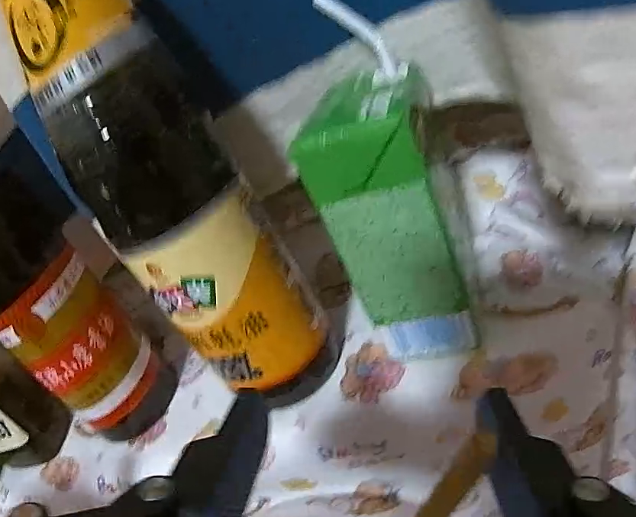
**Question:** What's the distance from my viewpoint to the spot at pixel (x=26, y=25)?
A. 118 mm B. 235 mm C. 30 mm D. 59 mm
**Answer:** A

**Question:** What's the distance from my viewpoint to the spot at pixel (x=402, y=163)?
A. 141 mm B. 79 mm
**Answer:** A

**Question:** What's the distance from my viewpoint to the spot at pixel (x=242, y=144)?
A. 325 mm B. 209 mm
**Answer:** B

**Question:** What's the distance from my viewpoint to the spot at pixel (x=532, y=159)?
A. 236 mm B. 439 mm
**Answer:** A

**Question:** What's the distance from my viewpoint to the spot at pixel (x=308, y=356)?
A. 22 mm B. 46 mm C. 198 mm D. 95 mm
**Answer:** C

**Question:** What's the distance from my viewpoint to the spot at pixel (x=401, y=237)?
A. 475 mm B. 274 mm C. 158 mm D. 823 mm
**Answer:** C

